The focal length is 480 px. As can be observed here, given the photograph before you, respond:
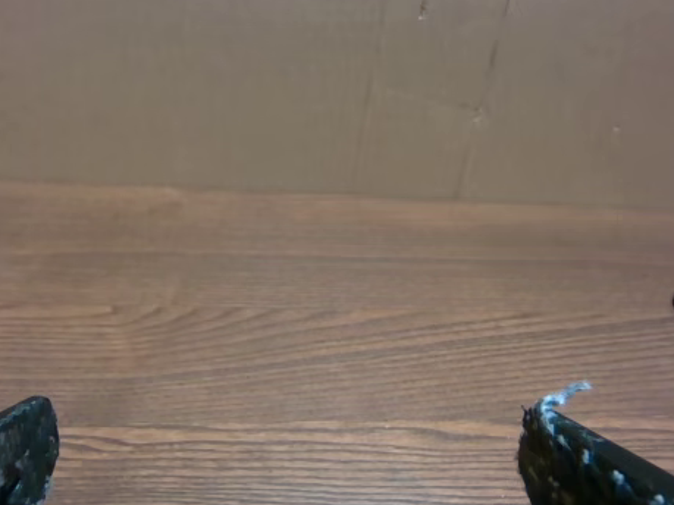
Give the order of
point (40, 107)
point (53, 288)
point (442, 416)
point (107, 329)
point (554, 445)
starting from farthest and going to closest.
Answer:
1. point (40, 107)
2. point (53, 288)
3. point (107, 329)
4. point (442, 416)
5. point (554, 445)

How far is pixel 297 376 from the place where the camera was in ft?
1.099

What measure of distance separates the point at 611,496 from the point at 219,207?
1.709ft

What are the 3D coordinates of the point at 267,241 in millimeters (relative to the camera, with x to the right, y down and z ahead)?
(-74, -12, 501)

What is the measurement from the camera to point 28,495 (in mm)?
80

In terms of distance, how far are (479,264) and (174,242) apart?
318 millimetres

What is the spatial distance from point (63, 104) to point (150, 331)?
0.334 meters

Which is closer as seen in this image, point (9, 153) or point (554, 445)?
point (554, 445)

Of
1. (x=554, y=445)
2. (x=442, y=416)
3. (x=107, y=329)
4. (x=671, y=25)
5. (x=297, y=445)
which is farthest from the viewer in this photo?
(x=671, y=25)

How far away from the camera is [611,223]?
663mm

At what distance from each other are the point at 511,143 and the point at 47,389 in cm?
59.2

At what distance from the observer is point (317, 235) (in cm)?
52.6

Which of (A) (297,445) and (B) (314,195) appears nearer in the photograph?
(A) (297,445)

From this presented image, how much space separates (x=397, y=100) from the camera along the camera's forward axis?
0.592 meters

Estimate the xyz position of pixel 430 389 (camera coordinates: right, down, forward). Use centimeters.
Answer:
(6.6, 9.7, 34.4)

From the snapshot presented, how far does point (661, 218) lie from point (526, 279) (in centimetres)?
34.2

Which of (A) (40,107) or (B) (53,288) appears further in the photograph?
(A) (40,107)

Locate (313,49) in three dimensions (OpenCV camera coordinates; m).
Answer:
(-0.028, -0.232, 0.546)

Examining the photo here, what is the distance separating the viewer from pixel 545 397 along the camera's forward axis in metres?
0.356

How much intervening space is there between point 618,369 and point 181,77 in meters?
0.516

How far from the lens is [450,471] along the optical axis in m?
0.286

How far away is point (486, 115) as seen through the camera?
622 millimetres

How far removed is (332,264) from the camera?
47.6cm
